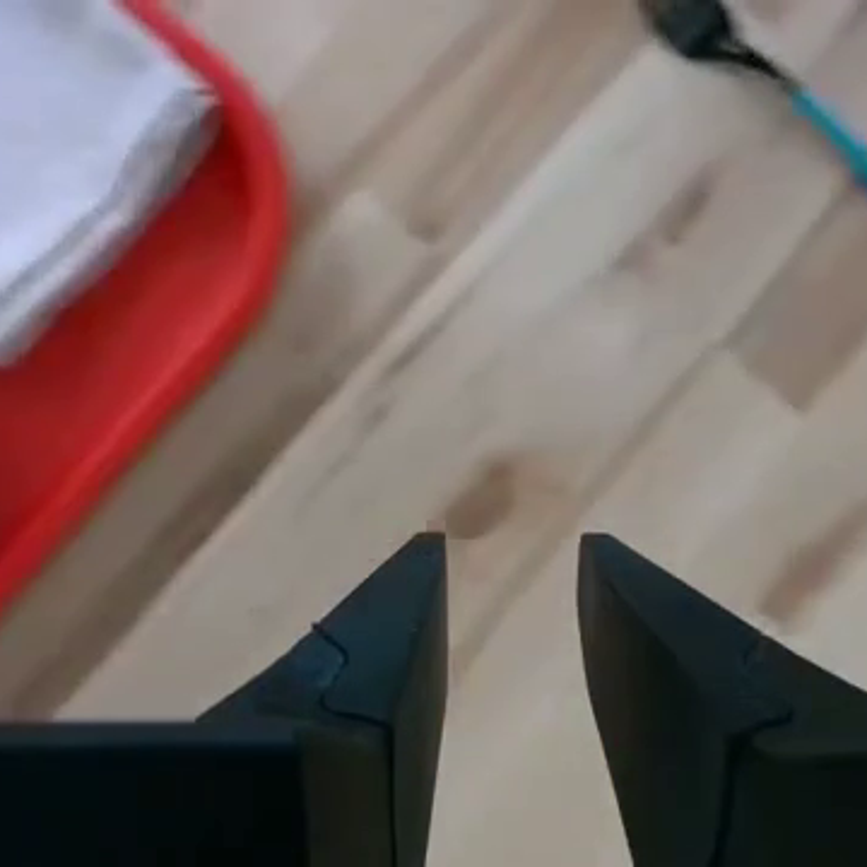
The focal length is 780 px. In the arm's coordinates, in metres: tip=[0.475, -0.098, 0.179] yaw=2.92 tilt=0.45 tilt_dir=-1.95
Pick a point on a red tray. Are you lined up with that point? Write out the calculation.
Red tray: at (15, 441)
Where the gripper would land: (446, 537)
Gap right in the image ≈ -0.152 m
Gap up in the image ≈ 0.033 m
Image right, in the arm's axes = (cos(yaw), sin(yaw)) = (cos(2.92), sin(2.92)) = (-0.976, 0.220)
Image up, in the arm's axes = (-sin(yaw), cos(yaw)) = (-0.220, -0.976)
Move = gap right × image right + gap up × image up = -0.152 × (-0.976, 0.220) + 0.033 × (-0.220, -0.976) = (0.141, -0.066) m
Goal = tip + move = (0.475, -0.098) + (0.141, -0.066) = (0.616, -0.164) m
Distance to move = √(0.141² + (-0.066)²) = 0.156 m
Lined up (within 0.02 m)? 0.156 ≥ 0.02, so no
